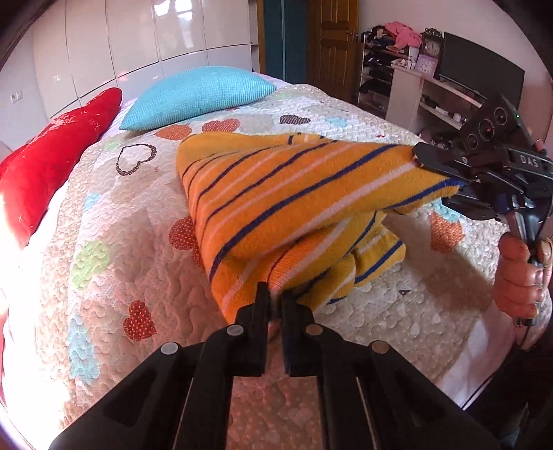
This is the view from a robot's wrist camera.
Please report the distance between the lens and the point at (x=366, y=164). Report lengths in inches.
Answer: approx. 5 in
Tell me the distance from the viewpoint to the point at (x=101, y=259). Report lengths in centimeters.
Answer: approx. 22 cm
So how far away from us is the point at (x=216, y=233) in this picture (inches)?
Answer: approx. 6 in
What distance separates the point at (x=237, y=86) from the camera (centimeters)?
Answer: approx. 47 cm
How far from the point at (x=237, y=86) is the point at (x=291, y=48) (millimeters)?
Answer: approx. 2911 mm
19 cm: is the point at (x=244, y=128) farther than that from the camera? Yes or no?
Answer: yes
